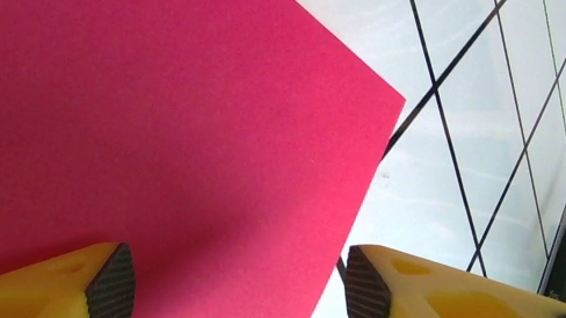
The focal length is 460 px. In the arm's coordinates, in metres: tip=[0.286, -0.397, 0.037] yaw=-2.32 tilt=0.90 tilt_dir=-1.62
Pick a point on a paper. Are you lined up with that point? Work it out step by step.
Paper: pixel (97, 49)
Spot straight below the gripper: (167, 242)
Offset right in the image ≈ -0.020 m
Offset up in the image ≈ 0.046 m
Image right, in the arm's axes = (cos(yaw), sin(yaw)) = (cos(-2.32), sin(-2.32)) = (-0.681, -0.732)
Image up, in the arm's axes = (-sin(yaw), cos(yaw)) = (0.732, -0.681)
Move = offset right × image right + offset up × image up = -0.020 × (-0.681, -0.732) + 0.046 × (0.732, -0.681) = (0.047, -0.017) m
Target = tip + move = (0.286, -0.397) + (0.047, -0.017) = (0.333, -0.414) m
Distance to move = √(0.047² + (-0.017)²) = 0.050 m
Lined up (within 0.02 m)? 0.050 ≥ 0.02, so no
